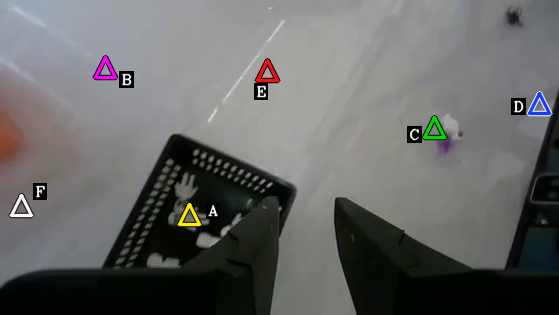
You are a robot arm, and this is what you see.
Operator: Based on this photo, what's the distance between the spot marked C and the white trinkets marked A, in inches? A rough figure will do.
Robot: 12in.
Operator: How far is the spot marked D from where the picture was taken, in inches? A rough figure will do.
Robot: 16in.
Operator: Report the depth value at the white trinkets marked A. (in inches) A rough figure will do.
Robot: 10in.
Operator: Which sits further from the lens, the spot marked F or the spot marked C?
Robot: The spot marked C.
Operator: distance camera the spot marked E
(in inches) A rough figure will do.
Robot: 12in.
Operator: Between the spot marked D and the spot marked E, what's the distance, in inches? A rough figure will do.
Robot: 16in.
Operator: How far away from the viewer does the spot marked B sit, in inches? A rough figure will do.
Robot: 11in.
